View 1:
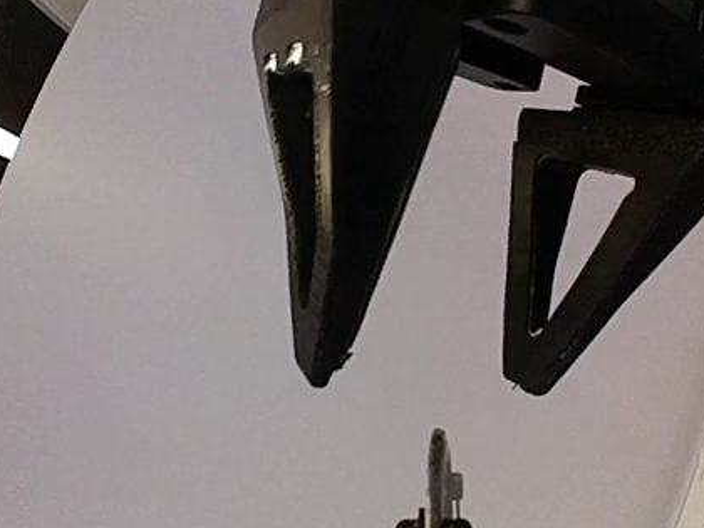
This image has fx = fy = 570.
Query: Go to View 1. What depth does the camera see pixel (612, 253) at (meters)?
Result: Approximately 0.116 m.
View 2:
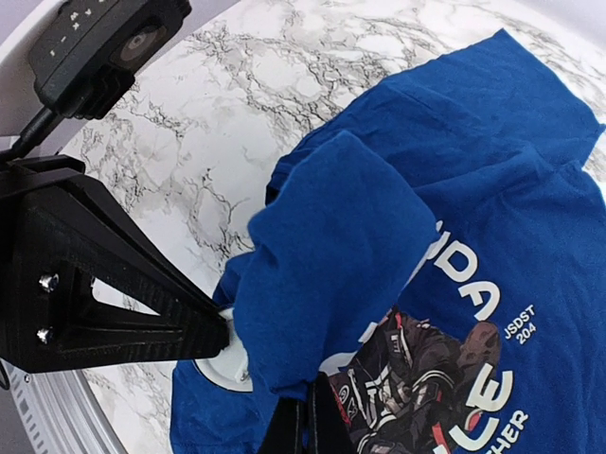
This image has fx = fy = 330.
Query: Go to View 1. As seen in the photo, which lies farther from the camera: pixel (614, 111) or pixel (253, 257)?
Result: Pixel (253, 257), I'd say.
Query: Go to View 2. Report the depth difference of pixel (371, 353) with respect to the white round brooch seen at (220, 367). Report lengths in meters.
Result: Looks like 0.086 m.
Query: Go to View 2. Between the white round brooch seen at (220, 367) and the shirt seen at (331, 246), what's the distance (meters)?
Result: Close to 0.068 m.
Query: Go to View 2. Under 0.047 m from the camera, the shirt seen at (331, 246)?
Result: no
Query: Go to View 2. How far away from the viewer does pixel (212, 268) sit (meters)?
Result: I'd estimate 0.256 m.
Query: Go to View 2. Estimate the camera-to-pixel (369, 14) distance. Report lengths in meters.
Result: Its depth is about 0.348 m.
